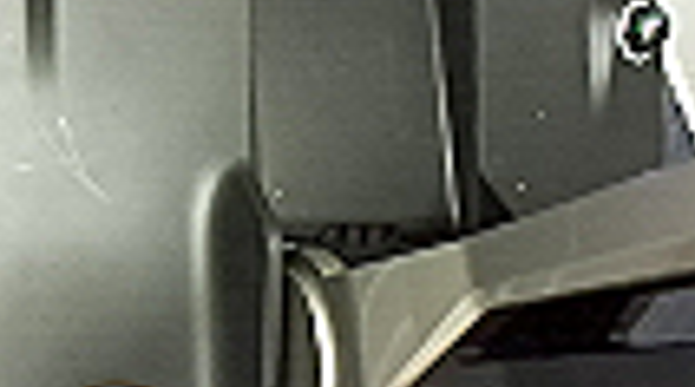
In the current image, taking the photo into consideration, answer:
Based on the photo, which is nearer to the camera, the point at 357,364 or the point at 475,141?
the point at 357,364

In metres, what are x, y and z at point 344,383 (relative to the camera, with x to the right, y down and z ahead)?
(-0.002, 0.101, 0.306)

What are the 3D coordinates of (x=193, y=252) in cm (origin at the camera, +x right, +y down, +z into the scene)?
(-9.8, 3.7, 36.4)

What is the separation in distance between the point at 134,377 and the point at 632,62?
50.9 centimetres

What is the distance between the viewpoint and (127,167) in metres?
0.351

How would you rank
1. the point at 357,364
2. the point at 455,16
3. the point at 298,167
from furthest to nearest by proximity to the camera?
the point at 455,16 → the point at 298,167 → the point at 357,364

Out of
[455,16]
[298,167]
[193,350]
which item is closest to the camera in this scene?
[193,350]

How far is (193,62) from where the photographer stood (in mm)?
379

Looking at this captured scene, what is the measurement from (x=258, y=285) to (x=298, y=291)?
1.00 inches

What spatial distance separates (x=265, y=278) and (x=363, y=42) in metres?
0.233

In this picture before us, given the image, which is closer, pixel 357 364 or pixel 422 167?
pixel 357 364

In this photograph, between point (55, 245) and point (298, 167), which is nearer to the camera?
point (55, 245)

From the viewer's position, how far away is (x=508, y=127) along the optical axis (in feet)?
1.657

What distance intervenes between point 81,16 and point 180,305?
186 mm

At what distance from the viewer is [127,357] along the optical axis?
0.337 m

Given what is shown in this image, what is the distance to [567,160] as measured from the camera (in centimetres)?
53.5

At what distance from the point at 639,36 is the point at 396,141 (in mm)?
246

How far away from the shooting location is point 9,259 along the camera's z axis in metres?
0.311

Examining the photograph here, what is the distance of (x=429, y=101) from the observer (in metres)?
0.509

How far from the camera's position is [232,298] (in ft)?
1.172

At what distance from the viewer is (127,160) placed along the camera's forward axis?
0.351 meters

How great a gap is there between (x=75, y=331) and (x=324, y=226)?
0.636ft

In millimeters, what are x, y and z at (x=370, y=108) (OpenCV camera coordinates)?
(17, -66, 479)
